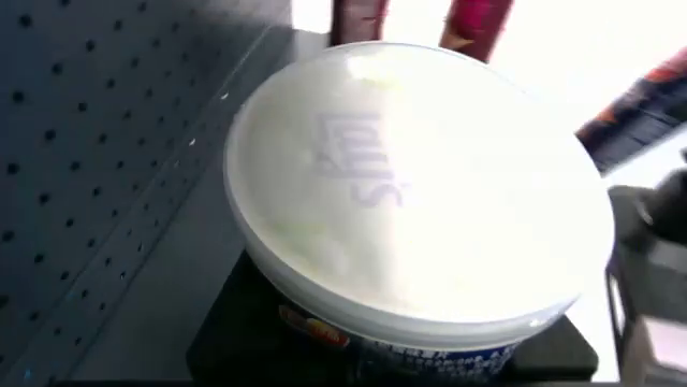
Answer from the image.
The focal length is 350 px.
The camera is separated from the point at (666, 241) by 0.42 m.
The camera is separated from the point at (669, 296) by 0.40 m.
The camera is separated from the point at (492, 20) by 0.34 m.
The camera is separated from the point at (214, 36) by 0.34 m.
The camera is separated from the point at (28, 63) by 0.18 m.
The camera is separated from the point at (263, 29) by 0.45 m.
